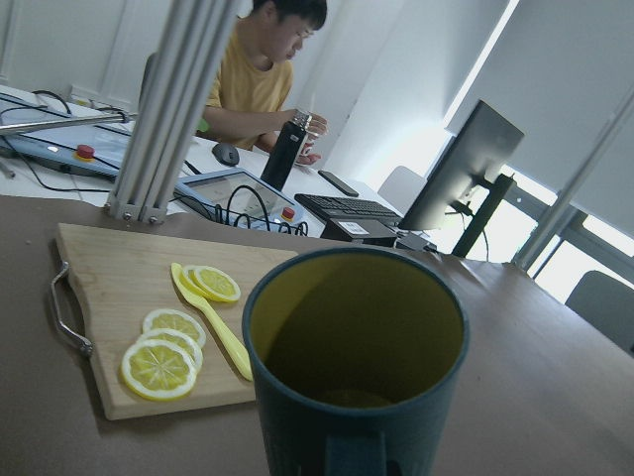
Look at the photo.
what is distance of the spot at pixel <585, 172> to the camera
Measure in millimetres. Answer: Roughly 1254 millimetres from the viewpoint.
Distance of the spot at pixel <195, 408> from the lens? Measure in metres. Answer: That's 0.377 metres.
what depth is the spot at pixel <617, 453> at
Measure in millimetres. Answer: The spot at pixel <617, 453> sits about 680 millimetres away.
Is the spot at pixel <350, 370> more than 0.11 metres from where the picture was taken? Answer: yes
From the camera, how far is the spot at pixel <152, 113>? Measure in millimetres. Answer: Depth: 516 millimetres.
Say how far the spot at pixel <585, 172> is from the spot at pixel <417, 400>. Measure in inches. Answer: About 53.0 inches apart.
